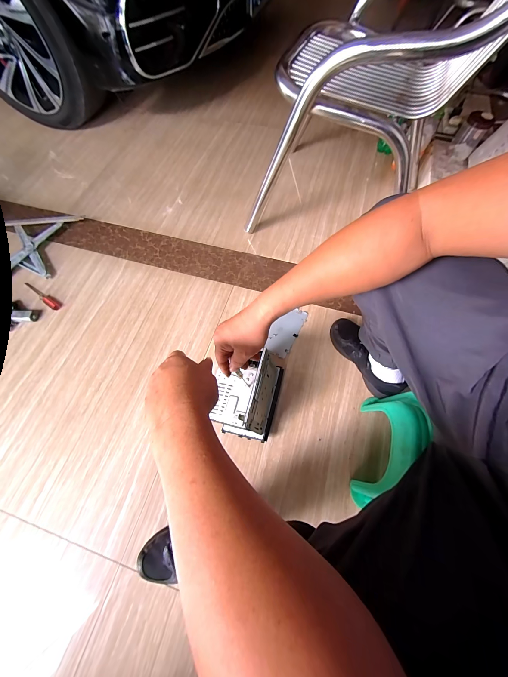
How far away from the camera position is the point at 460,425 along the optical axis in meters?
0.333

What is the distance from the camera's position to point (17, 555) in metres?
1.246

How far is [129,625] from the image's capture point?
54.6 cm

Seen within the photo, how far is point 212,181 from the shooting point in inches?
43.52

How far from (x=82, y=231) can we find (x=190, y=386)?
1112 millimetres

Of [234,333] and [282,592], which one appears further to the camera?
[234,333]

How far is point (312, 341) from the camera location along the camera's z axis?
781 mm

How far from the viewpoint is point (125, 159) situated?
4.001ft

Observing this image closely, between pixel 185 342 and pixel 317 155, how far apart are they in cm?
106.8

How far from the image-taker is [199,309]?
0.847m

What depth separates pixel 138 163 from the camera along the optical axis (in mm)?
1210

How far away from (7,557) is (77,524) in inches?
43.99

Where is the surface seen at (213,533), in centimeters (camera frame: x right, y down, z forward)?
(-2.5, 12.0, 15.3)

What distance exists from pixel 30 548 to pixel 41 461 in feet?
3.659

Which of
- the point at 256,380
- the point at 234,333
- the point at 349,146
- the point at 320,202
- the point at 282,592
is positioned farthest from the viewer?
the point at 349,146

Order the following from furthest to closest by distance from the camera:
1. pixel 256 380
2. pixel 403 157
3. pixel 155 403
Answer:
pixel 403 157 > pixel 256 380 > pixel 155 403

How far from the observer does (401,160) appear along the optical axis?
0.650 meters

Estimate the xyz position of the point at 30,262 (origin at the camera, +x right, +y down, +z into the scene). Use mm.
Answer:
(-844, -287, 939)

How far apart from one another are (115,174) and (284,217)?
0.858m

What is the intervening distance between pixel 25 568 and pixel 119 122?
2330 mm

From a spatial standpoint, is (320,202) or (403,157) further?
(320,202)

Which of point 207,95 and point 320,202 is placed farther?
point 207,95

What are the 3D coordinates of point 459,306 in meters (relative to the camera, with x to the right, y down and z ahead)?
(0.283, -0.044, 0.341)
